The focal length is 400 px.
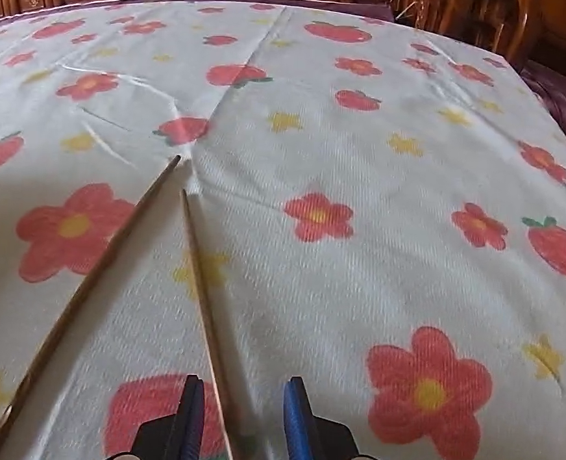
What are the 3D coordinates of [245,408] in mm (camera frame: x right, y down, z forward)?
(-13, 61, 128)

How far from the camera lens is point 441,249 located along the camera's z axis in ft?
0.63

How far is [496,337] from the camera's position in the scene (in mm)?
158

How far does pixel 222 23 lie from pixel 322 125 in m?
0.27

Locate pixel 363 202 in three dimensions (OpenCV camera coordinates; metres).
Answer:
(0.043, -0.015, 0.210)

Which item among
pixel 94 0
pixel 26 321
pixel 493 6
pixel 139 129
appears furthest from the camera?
pixel 94 0

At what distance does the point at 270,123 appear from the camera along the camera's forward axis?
0.26 metres

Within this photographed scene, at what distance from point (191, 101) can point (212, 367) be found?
0.681ft

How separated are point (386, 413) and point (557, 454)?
3.32 inches

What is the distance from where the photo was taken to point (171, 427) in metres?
0.09

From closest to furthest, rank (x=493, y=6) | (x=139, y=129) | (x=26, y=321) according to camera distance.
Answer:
1. (x=26, y=321)
2. (x=139, y=129)
3. (x=493, y=6)

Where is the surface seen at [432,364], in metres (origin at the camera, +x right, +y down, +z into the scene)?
(0.061, 0.052, 0.146)

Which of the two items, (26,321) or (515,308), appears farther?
(515,308)

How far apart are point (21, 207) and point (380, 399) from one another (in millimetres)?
207

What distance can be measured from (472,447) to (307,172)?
16.2 centimetres

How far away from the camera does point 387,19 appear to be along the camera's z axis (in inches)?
35.23

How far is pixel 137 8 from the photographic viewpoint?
0.50 meters

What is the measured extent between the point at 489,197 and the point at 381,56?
0.739 ft

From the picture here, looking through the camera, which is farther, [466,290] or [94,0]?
[94,0]

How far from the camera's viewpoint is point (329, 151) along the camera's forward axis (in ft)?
0.79

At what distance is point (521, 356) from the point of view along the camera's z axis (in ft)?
0.50

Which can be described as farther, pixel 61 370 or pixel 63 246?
pixel 63 246

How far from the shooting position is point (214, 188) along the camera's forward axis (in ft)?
0.68
